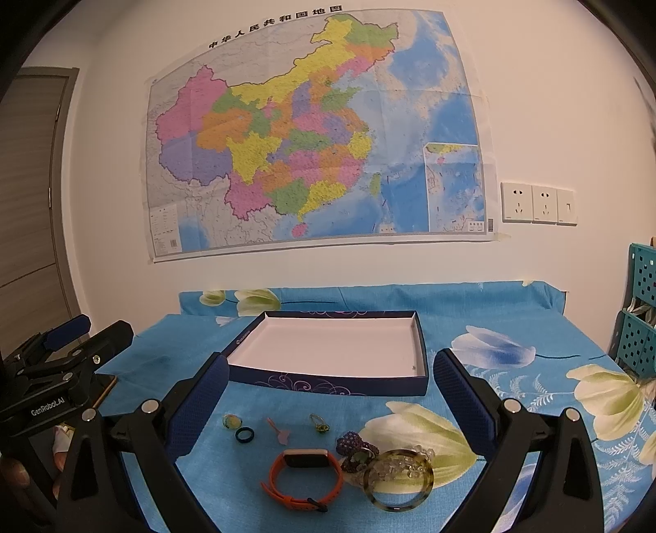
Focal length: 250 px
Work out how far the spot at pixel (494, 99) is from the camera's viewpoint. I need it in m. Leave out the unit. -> 0.358
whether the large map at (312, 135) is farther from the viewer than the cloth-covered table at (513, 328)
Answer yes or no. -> Yes
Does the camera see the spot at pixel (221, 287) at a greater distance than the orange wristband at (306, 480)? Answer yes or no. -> Yes
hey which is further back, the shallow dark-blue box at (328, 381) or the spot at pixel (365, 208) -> spot at pixel (365, 208)
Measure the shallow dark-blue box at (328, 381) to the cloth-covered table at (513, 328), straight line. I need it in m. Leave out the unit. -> 0.347
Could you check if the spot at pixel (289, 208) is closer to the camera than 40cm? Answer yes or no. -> No
